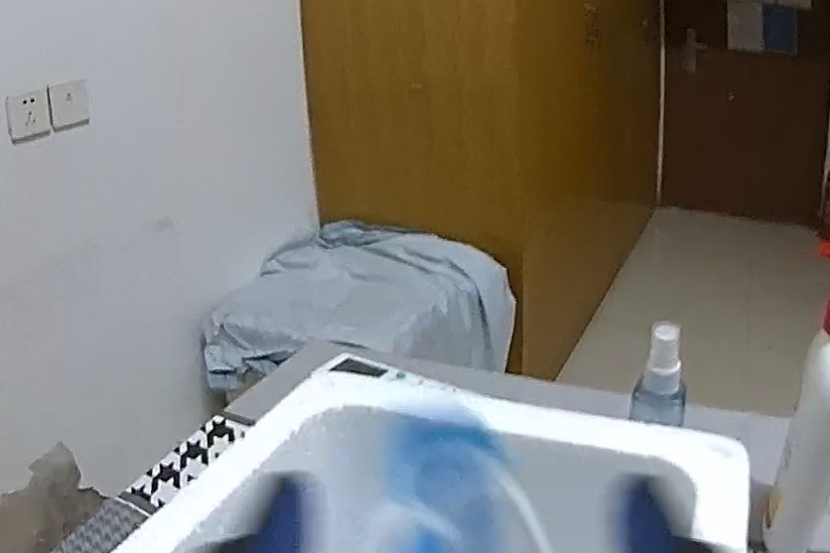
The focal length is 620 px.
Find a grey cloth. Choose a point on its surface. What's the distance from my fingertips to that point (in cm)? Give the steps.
Where the fingertips would meet: pixel (467, 495), depth ≈ 12.9 cm
Grey cloth: pixel (358, 287), depth ≈ 136.7 cm
Forward = object depth − fingertip depth = 136.7 − 12.9 = 123.8 cm
Right of the fingertips ≈ -23.5 cm
Down from the fingertips ≈ -12.0 cm
Total distance = √(forward² + right² + down²) = √(123.8² + (-23.5)² + (-12.0)²) = 126.6 cm
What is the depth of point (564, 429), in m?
0.213
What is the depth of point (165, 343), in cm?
124.2
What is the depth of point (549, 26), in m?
1.447
